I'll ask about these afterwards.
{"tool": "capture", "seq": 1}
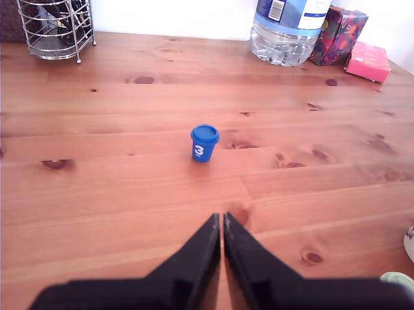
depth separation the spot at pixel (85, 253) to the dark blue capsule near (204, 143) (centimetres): 7
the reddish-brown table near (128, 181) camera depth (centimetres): 32
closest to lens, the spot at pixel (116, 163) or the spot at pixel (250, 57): spot at pixel (116, 163)
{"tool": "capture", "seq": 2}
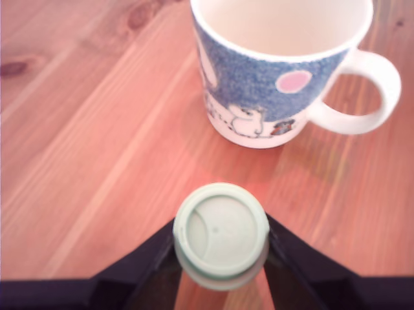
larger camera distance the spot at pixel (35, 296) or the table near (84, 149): table near (84, 149)
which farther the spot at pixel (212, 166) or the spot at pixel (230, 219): spot at pixel (212, 166)
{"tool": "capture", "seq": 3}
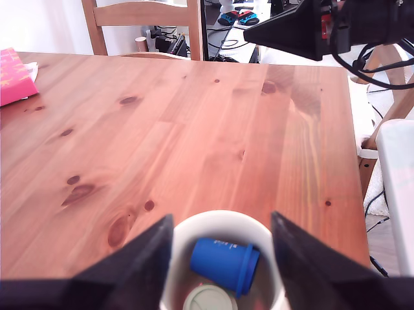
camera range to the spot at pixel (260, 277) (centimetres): 22
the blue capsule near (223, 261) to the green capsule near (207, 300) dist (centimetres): 3
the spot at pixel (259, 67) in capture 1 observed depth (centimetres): 56
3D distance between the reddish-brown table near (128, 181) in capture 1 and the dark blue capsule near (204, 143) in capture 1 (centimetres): 9
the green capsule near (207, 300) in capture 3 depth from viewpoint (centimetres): 19
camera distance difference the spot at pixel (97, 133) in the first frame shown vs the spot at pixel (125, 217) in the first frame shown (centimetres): 7
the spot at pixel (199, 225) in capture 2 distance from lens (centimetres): 10
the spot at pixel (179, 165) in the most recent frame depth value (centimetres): 36
